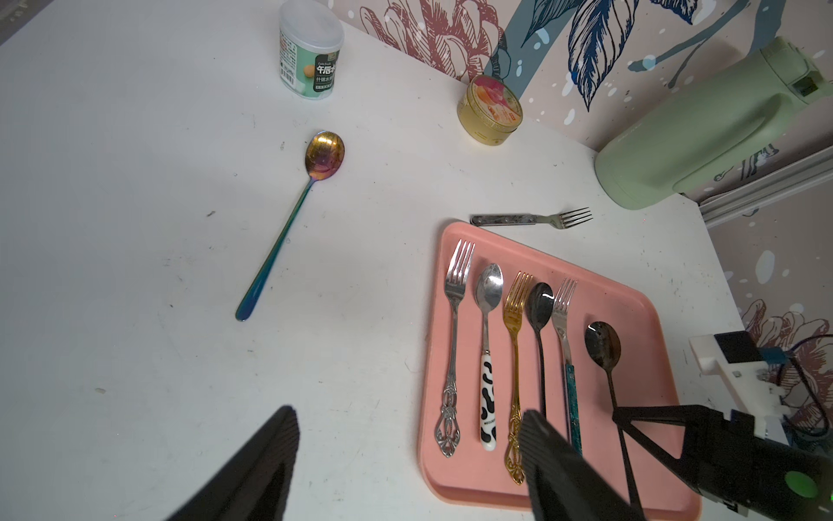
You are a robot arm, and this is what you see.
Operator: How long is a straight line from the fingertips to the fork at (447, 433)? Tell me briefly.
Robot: It measures 21.3 cm.
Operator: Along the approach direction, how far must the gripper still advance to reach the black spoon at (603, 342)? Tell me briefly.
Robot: 22.8 cm or so.
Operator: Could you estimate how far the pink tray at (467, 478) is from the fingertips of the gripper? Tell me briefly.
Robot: The fingertips are 23.3 cm from the pink tray.
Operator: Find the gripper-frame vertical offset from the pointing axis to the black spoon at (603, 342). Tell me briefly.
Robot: Go 17.9 cm down.
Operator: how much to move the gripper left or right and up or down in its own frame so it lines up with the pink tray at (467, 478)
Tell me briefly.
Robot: Shift 5.1 cm right and 20.8 cm down.
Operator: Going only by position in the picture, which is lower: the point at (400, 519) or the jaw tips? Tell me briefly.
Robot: The point at (400, 519) is lower in the picture.
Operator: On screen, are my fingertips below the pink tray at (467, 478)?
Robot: No.
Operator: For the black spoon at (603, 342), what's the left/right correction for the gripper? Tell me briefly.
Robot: Best guess: 25.0 cm right.
